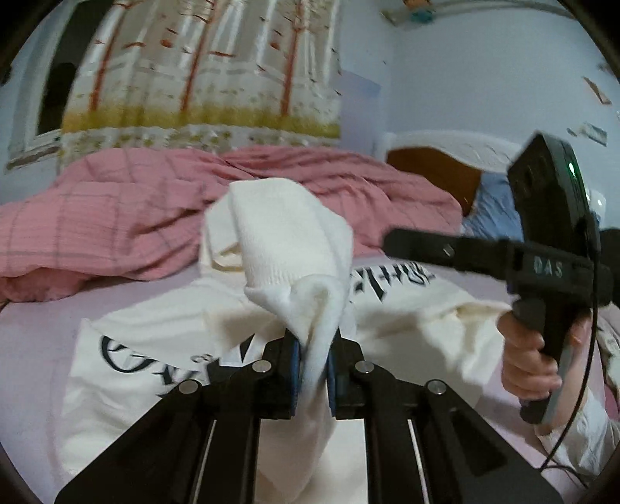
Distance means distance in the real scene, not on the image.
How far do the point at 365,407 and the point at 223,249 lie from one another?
395 mm

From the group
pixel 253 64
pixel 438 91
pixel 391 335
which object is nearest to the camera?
pixel 391 335

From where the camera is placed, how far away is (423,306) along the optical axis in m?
0.390

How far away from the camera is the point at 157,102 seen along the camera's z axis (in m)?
0.684

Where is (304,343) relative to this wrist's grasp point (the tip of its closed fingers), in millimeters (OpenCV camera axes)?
(-1, 0, -38)

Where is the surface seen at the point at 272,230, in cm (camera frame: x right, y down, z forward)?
(-1.7, -1.3, 11.2)

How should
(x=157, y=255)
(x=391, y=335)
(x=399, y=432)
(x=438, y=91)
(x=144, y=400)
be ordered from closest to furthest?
(x=399, y=432), (x=144, y=400), (x=391, y=335), (x=157, y=255), (x=438, y=91)

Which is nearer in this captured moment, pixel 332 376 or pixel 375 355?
pixel 332 376

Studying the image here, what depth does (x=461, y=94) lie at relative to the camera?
0.914 metres

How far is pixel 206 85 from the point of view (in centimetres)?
72.2

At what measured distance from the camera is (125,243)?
0.325 meters

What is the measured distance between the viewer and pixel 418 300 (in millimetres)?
405

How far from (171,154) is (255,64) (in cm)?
59.8

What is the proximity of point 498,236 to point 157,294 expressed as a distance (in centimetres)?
111.4

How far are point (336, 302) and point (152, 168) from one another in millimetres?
567

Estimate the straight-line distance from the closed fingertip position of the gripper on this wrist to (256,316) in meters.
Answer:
0.209

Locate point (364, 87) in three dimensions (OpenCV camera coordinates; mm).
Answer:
(356, -1086, 1201)

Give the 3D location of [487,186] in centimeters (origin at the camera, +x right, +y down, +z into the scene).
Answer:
(84.7, -33.9, 85.4)

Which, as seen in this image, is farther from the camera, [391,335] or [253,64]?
[253,64]

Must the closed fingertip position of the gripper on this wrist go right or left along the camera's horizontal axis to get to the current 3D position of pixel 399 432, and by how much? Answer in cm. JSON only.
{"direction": "right", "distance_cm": 2.4}

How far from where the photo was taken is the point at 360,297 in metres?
0.389

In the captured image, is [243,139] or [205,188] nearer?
[205,188]

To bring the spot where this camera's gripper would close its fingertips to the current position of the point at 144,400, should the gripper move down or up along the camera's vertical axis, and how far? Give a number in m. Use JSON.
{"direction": "down", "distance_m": 0.110}

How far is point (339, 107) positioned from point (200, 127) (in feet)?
2.394

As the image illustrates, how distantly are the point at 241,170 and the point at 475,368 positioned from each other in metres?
0.727

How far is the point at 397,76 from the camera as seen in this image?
1.226 metres

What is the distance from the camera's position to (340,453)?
153 mm
